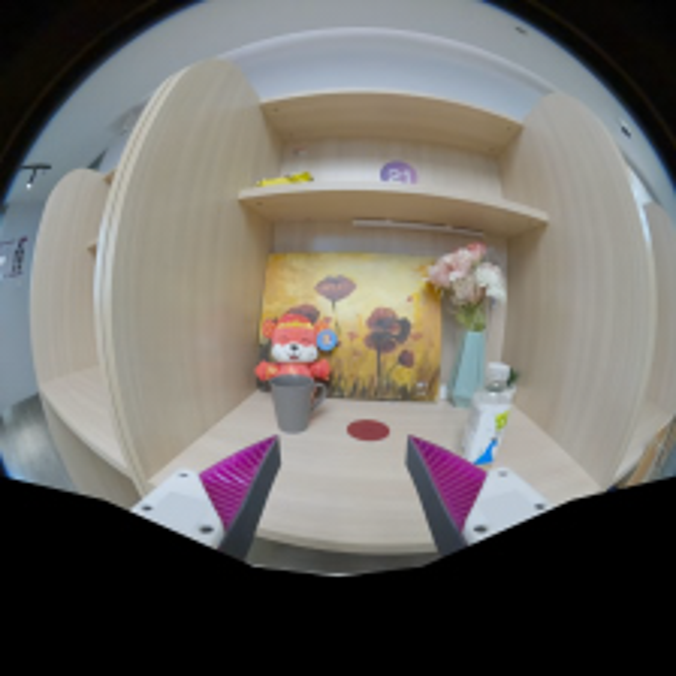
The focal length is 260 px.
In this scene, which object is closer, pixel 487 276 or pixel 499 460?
pixel 499 460

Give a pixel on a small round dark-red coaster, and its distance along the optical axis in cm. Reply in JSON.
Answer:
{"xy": [369, 433], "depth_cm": 51.4}

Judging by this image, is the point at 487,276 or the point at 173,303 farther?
the point at 487,276

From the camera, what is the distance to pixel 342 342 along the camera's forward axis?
2.293ft

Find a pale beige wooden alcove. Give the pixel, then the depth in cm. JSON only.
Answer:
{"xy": [182, 242], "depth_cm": 36.5}

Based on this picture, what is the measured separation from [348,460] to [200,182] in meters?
0.563

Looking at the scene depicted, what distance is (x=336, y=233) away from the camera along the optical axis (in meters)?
0.747

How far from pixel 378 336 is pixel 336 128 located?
66.6 cm

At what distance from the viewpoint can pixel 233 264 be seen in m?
0.553

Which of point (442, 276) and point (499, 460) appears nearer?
point (499, 460)

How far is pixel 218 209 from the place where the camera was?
1.488ft

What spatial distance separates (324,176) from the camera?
72.3cm

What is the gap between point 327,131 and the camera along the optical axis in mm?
653

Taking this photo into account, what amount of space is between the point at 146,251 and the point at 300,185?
0.351 m

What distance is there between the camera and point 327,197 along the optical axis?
21.17 inches

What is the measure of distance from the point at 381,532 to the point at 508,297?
0.747 metres

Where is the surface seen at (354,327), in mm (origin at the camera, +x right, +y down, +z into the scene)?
(42, -26, 698)

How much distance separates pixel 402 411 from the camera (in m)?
0.624

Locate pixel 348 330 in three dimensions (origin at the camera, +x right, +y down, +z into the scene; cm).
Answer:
(2.6, -1.8, 69.9)
